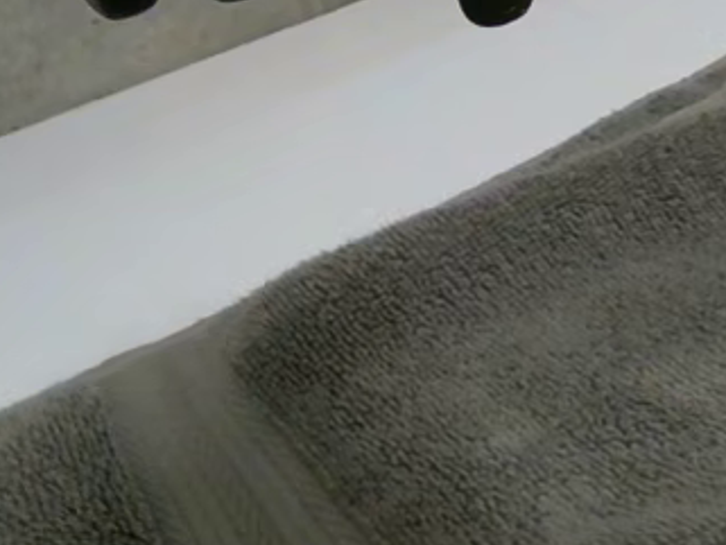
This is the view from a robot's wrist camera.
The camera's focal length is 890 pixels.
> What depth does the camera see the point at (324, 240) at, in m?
~0.392 m
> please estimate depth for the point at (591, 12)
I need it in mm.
~545 mm
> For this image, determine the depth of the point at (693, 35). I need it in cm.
~47.8 cm
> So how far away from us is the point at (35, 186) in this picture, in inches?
~20.9 in
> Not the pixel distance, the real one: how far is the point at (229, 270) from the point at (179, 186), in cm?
~10.5 cm
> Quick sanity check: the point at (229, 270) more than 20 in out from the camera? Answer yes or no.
no
